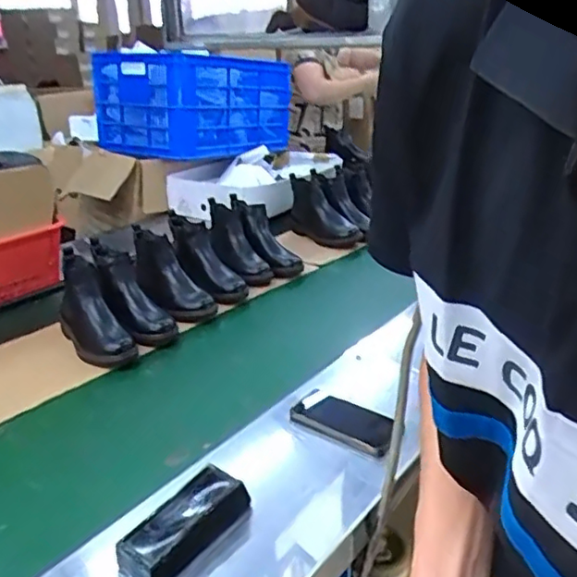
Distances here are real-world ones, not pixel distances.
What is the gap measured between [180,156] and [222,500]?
3.909 feet

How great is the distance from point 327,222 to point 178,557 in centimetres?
106.0

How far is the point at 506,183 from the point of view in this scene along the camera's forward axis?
0.256 metres

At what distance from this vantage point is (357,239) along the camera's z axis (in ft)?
5.267

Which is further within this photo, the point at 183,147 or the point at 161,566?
the point at 183,147

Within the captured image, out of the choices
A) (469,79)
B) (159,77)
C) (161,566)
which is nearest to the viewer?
(469,79)

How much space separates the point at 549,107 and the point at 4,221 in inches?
45.35

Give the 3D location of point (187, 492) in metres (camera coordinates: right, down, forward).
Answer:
(-0.117, 0.235, 0.695)

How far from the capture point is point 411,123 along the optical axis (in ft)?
1.003

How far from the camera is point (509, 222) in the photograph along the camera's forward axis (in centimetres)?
25.9

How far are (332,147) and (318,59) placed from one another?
0.994 feet

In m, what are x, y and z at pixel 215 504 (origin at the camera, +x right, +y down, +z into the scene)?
(-0.084, 0.248, 0.693)

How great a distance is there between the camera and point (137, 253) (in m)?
1.230

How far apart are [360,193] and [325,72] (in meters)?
0.703

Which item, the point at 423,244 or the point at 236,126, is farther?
the point at 236,126

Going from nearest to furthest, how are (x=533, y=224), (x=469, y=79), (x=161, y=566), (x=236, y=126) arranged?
(x=533, y=224) < (x=469, y=79) < (x=161, y=566) < (x=236, y=126)

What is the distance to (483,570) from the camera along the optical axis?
1.341 ft

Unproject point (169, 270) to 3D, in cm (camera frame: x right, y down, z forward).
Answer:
(-24.2, -3.7, 122.7)

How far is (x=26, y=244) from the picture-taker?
4.071 ft

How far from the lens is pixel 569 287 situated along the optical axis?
0.224 meters

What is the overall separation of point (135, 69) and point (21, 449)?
3.516 ft

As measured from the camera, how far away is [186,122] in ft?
5.387

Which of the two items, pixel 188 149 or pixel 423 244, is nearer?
pixel 423 244
